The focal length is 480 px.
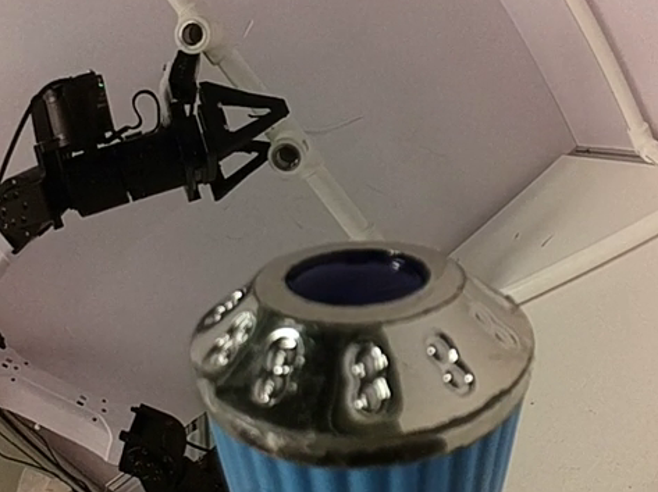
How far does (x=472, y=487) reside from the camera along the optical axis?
5.2 centimetres

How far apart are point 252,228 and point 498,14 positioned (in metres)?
0.522

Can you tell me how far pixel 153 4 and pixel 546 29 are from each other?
0.585 meters

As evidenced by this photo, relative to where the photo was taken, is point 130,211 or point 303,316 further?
point 130,211

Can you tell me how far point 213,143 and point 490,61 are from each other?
0.523 m

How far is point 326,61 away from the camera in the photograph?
64.9cm

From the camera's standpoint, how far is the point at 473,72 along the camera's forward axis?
700mm

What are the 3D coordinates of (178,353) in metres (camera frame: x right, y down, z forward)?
(-0.232, 0.166, 0.703)

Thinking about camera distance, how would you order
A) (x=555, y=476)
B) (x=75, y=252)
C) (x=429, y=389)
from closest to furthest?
(x=429, y=389), (x=555, y=476), (x=75, y=252)

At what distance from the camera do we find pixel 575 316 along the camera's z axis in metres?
0.456

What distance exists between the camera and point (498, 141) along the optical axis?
0.737 metres

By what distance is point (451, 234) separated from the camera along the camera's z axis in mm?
756

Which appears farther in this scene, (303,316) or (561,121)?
(561,121)

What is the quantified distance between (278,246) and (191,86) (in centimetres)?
31.5

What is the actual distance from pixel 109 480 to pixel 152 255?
41.4 centimetres

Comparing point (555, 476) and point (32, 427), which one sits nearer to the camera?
point (555, 476)

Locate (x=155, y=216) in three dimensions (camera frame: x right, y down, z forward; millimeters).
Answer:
(-246, -41, 649)

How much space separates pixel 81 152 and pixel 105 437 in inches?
12.89

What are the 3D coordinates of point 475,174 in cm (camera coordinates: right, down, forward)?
(23.4, -11.5, 74.1)

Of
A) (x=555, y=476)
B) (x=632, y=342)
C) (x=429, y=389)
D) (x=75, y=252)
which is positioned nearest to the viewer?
(x=429, y=389)

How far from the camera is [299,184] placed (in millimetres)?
685

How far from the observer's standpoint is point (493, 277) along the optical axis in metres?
0.612

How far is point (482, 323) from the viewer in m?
0.056
